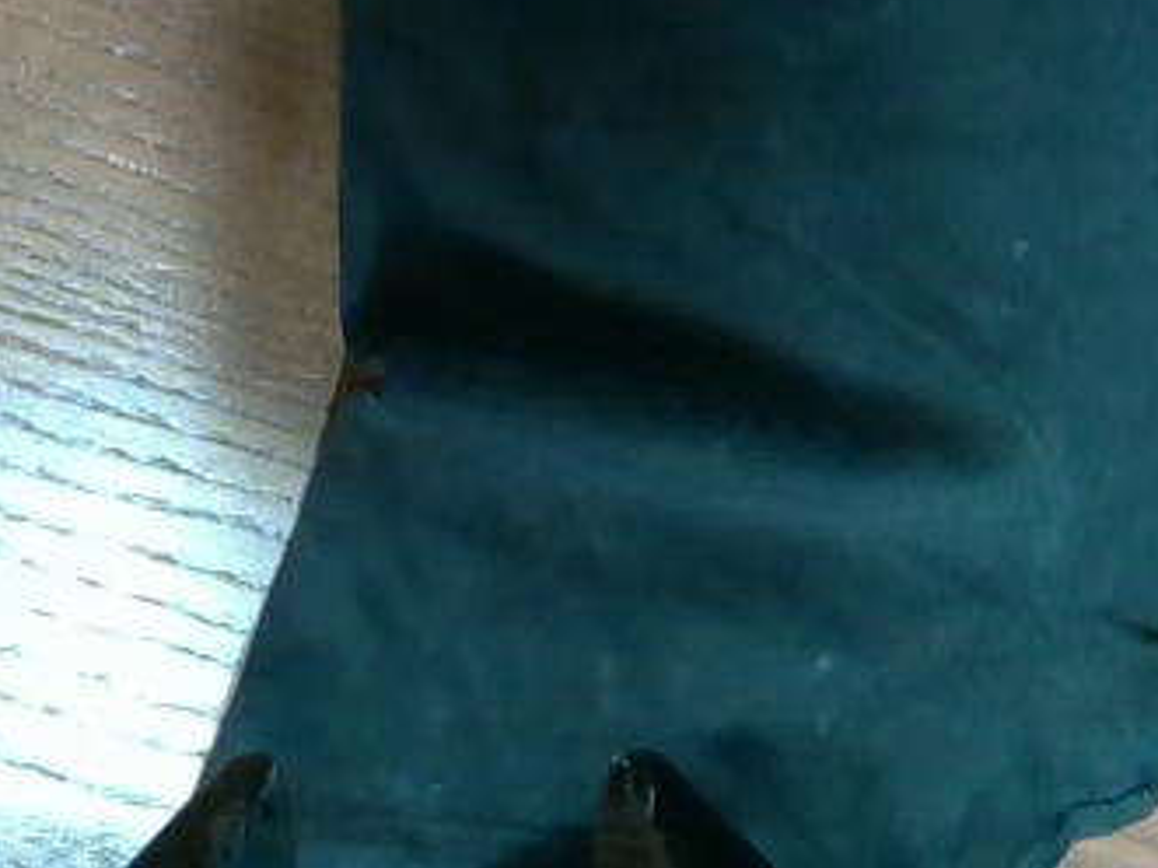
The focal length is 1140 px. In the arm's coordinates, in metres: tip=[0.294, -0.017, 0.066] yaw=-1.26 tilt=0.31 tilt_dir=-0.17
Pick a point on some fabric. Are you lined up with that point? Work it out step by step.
Fabric: at (942, 470)
Going straight down, the gripper lands at: (369, 538)
Offset right in the image ~ 0.091 m
Offset up in the image ~ 0.009 m
Image right, in the arm's axes = (cos(yaw), sin(yaw)) = (cos(-1.26), sin(-1.26)) = (0.306, -0.952)
Image up, in the arm's axes = (-sin(yaw), cos(yaw)) = (0.952, 0.306)
Move = offset right * image right + offset up * image up = 0.091 * (0.306, -0.952) + 0.009 * (0.952, 0.306) = (0.036, -0.084) m
New position = tip + move = (0.294, -0.017) + (0.036, -0.084) = (0.330, -0.101) m
Distance to move = sqrt(0.036**2 + (-0.084)**2) = 0.091 m
Lined up (within 0.02 m)? 0.091 >= 0.02, so no
